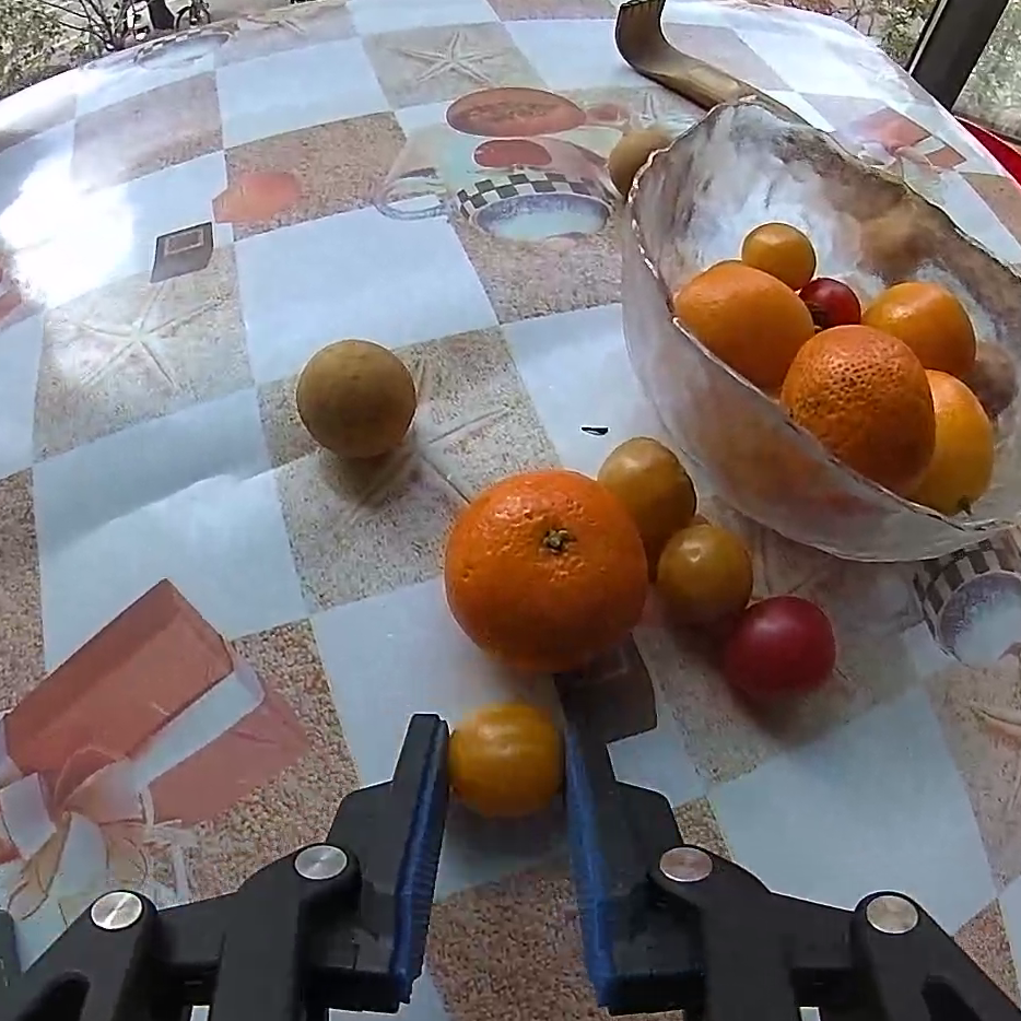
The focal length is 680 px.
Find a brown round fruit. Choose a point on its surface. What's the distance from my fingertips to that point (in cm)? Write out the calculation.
Where the fingertips would meet: at (505, 736), depth ~ 13.1 cm
Brown round fruit: at (354, 398), depth ~ 13.8 cm
Ahead = object depth - fingertip depth = 13.8 - 13.1 = 0.7 cm
Right of the fingertips ~ -3.2 cm
Down from the fingertips ~ -6.9 cm
Total distance = sqrt(ahead**2 + right**2 + down**2) = sqrt(0.7**2 + (-3.2)**2 + (-6.9)**2) = 7.6 cm
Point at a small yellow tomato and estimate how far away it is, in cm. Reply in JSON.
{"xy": [505, 760], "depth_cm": 11.2}
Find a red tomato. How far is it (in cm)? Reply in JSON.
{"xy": [781, 647], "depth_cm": 12.6}
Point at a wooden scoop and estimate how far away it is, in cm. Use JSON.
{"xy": [673, 61], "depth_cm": 23.8}
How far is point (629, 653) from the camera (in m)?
0.142
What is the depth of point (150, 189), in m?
0.191
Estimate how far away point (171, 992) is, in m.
0.062
